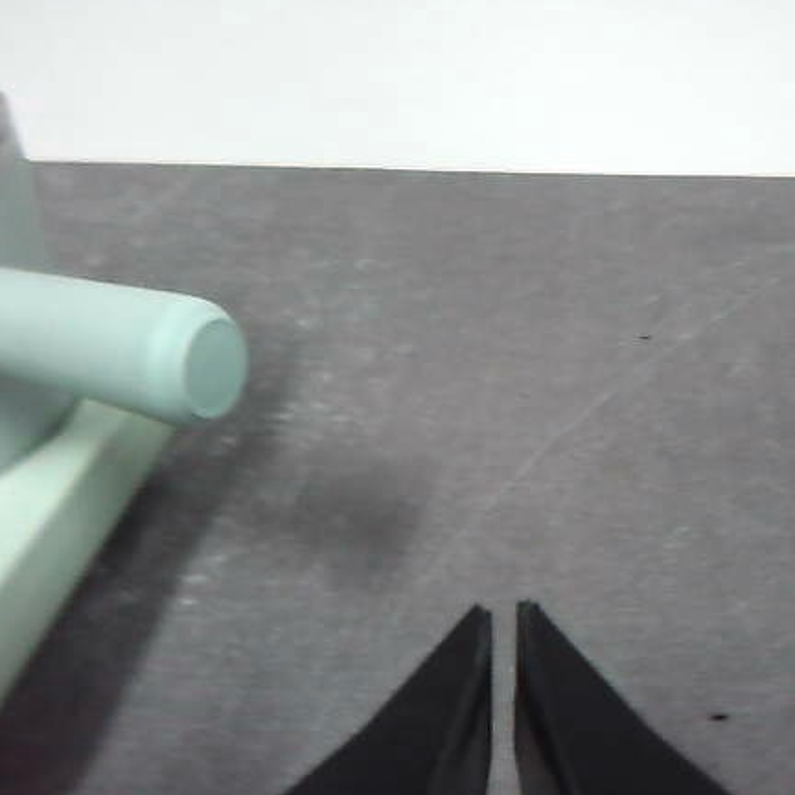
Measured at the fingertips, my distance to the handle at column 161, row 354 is 12 cm.
